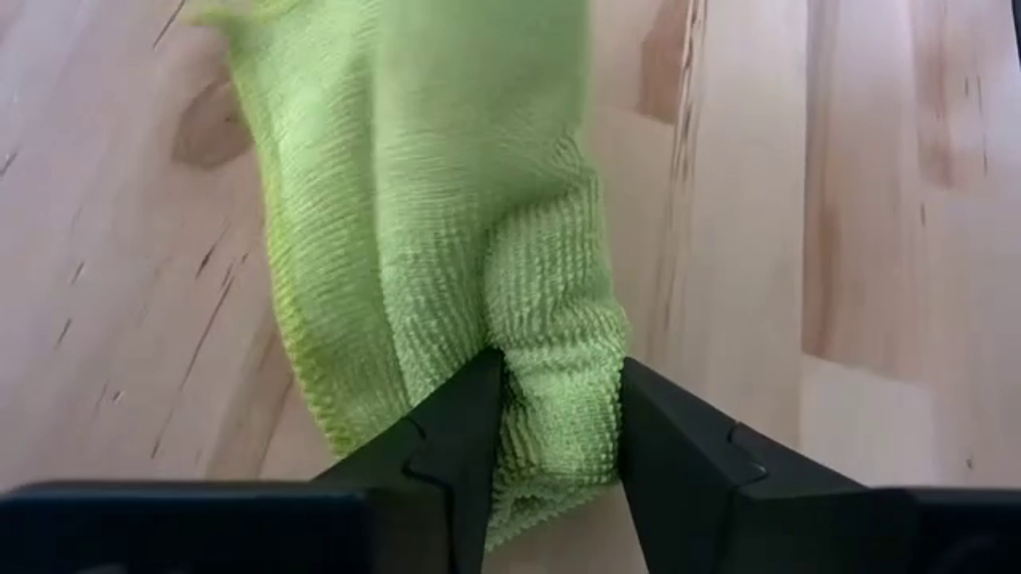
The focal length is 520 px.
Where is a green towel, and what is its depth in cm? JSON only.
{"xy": [412, 96], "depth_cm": 9.6}
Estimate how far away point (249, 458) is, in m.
0.08
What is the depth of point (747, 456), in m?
0.07
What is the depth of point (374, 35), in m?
0.10
